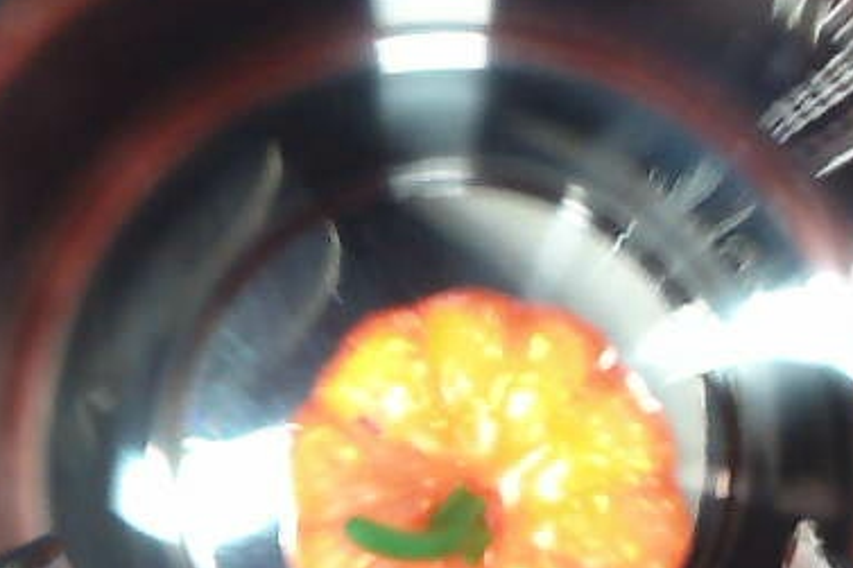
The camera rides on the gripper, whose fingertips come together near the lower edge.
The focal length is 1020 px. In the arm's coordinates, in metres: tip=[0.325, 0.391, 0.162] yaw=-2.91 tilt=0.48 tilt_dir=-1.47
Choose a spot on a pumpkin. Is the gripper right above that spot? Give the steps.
Pumpkin: pixel (494, 498)
Spot straight below the gripper: (413, 543)
Offset right in the image ≈ 0.013 m
Offset up in the image ≈ 0.007 m
Image right, in the arm's axes = (cos(yaw), sin(yaw)) = (cos(-2.91), sin(-2.91)) = (-0.973, -0.230)
Image up, in the arm's axes = (-sin(yaw), cos(yaw)) = (0.230, -0.973)
Move = offset right * image right + offset up * image up = 0.013 * (-0.973, -0.230) + 0.007 * (0.230, -0.973) = (-0.011, -0.010) m
Target = tip + move = (0.325, 0.391) + (-0.011, -0.010) = (0.314, 0.381) m
Distance to move = sqrt((-0.011)^2 + (-0.010)^2) = 0.015 m
Lined up (within 0.02 m)? 0.015 < 0.02, so yes
